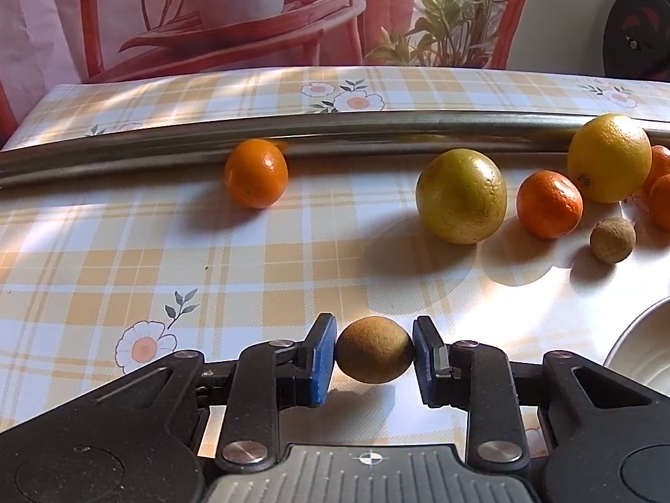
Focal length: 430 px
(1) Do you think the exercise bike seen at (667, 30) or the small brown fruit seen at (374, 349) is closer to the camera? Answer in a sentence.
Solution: The small brown fruit is in front.
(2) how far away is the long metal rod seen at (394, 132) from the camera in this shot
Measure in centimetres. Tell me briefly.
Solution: Roughly 26.1 centimetres.
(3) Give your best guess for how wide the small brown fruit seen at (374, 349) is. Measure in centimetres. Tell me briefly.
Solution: The small brown fruit seen at (374, 349): about 2.4 centimetres.
